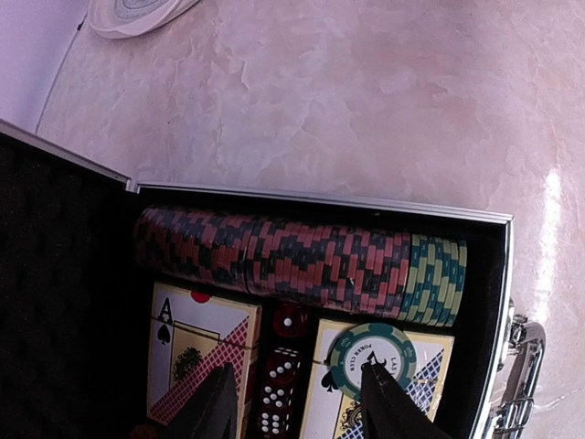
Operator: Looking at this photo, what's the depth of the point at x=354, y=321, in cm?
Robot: Approximately 14.6 cm.
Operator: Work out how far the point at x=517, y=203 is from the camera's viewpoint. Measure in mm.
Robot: It's about 151 mm away.
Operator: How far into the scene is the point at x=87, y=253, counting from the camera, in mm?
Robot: Roughly 157 mm from the viewpoint.
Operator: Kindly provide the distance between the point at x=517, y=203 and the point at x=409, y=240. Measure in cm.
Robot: Somewhere around 8.1 cm.
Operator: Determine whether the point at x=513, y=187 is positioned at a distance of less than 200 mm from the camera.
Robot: yes
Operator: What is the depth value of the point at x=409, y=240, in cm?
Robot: That's 13.0 cm.
